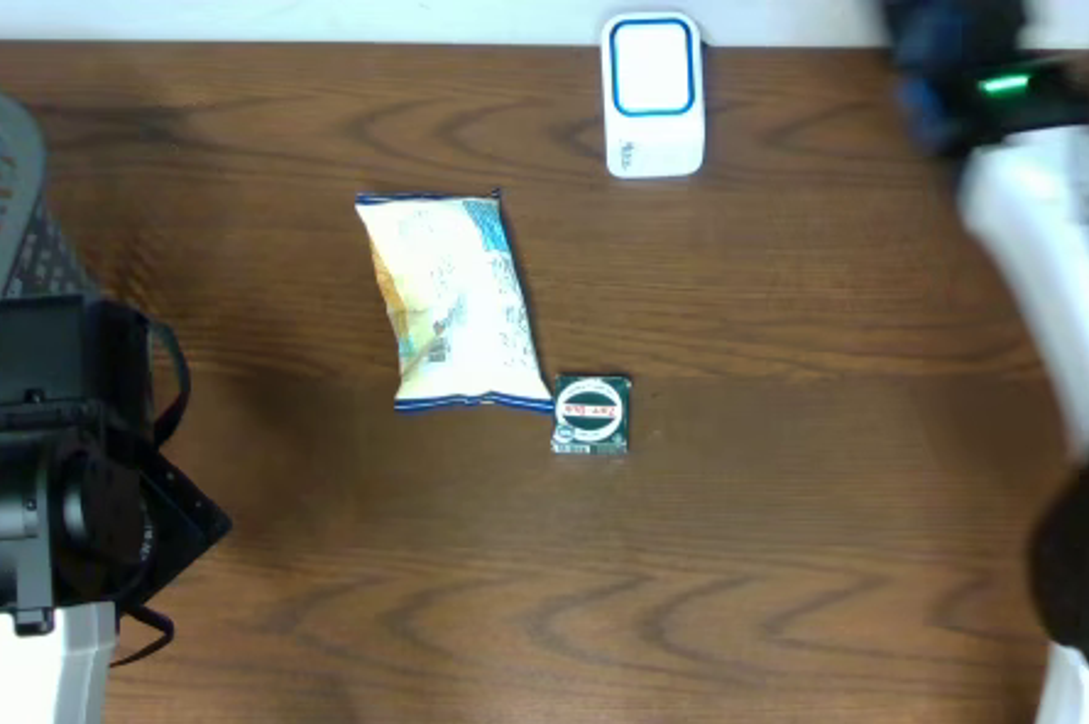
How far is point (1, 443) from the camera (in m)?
0.391
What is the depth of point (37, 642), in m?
0.376
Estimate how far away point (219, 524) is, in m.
0.599
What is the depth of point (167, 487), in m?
0.592
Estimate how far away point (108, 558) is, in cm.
41.9
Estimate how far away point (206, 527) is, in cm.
59.6
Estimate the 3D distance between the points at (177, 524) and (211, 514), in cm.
2.9
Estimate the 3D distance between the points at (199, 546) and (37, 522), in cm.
19.8
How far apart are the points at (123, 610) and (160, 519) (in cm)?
4.8
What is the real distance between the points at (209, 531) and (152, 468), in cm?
4.6
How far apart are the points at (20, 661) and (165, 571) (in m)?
0.191
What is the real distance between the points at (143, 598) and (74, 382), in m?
0.150
